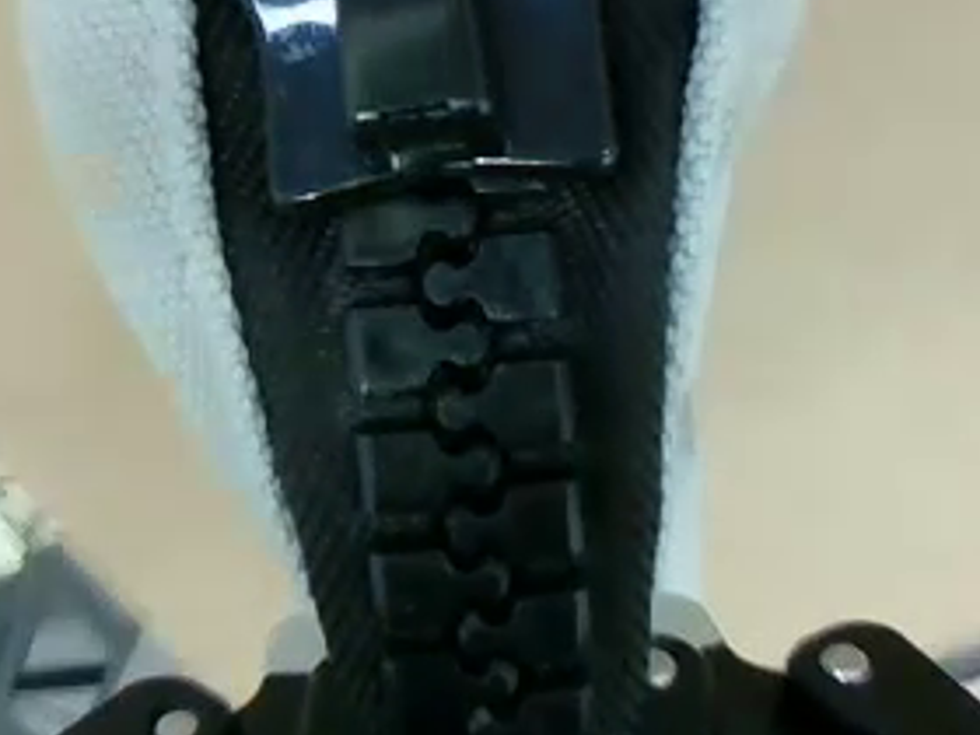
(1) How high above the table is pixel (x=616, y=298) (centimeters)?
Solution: approximately 25.1 cm
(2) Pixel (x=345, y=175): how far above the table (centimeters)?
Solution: approximately 25.2 cm
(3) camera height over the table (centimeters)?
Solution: approximately 31.2 cm
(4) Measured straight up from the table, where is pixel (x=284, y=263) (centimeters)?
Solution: approximately 25.1 cm
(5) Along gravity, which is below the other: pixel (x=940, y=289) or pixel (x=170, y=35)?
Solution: pixel (x=940, y=289)
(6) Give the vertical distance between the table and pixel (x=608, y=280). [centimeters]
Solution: approximately 25.1 cm
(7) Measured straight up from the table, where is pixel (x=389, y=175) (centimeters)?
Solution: approximately 25.2 cm
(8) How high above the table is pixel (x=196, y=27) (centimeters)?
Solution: approximately 24.2 cm
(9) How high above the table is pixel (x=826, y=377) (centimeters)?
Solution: approximately 0.0 cm
